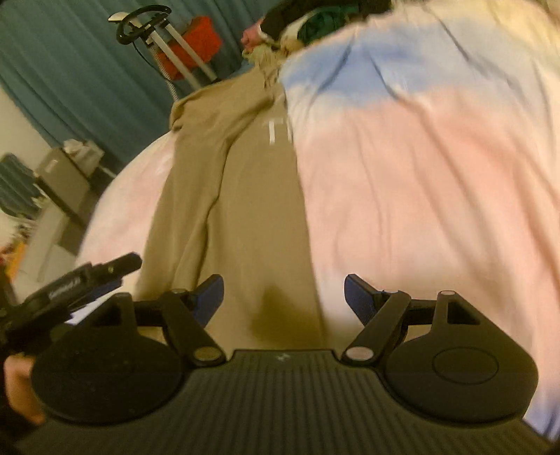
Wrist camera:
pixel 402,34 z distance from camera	345 mm
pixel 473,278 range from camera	144 mm
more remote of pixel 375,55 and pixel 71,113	Pixel 71,113
